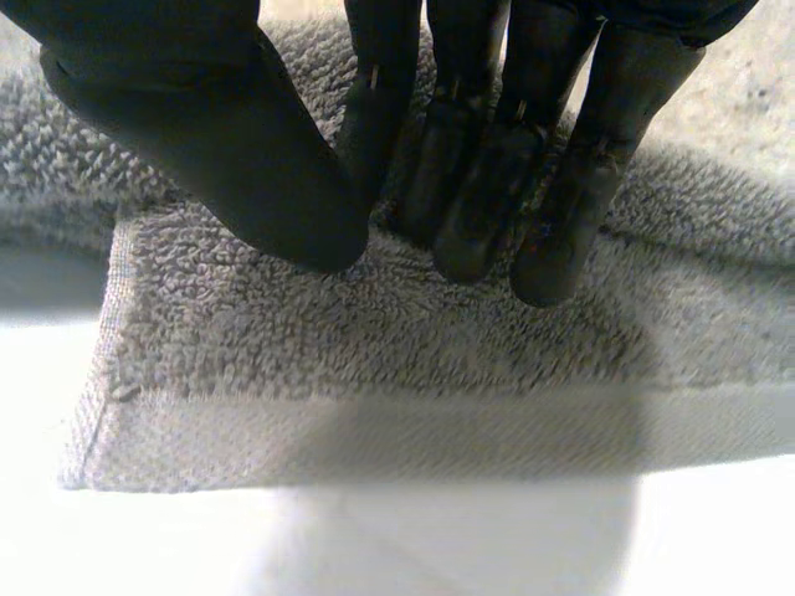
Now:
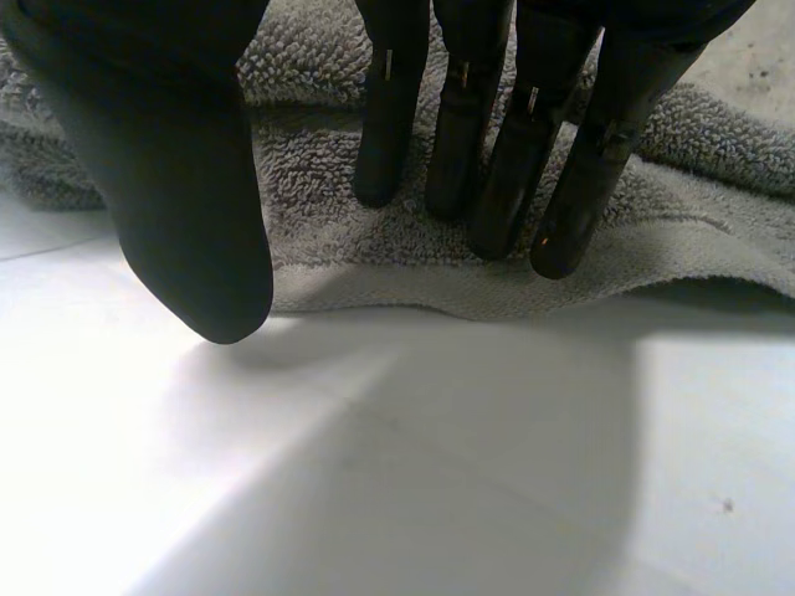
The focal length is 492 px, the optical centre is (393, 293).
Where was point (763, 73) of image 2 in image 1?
[761, 92]
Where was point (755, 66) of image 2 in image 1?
[754, 85]
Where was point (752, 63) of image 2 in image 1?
[750, 82]
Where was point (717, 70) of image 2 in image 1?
[714, 88]
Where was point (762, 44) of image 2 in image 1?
[760, 62]
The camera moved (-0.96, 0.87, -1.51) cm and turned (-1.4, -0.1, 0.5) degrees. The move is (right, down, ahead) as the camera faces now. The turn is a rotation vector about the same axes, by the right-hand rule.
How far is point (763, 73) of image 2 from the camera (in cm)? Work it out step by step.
Same point in image 1: (761, 92)
Lens distortion: small
Without the rotation = (761, 92) rotated by (1.4, 0.1, -0.5) degrees = (764, 74)
Parallax in x = 764 - 763 = 1 px, too small to triangulate
Depth: about 45.9 cm
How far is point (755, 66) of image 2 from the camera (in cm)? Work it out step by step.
Same point in image 1: (754, 85)
Lens distortion: small
Without the rotation = (754, 85) rotated by (1.4, 0.1, -0.5) degrees = (757, 67)
Parallax in x = 757 - 755 = 2 px, too small to triangulate
Depth: about 46.0 cm
